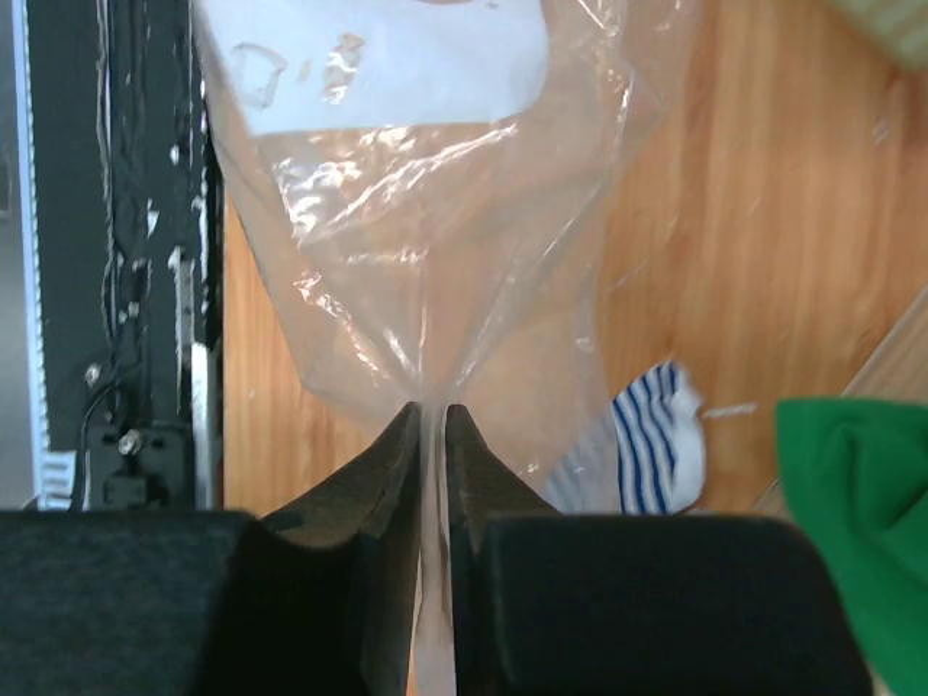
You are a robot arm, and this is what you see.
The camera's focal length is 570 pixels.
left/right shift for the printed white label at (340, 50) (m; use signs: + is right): -0.060
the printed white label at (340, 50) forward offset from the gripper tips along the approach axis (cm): 24.5
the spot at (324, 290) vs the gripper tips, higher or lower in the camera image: higher
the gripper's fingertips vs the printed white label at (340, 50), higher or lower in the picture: lower
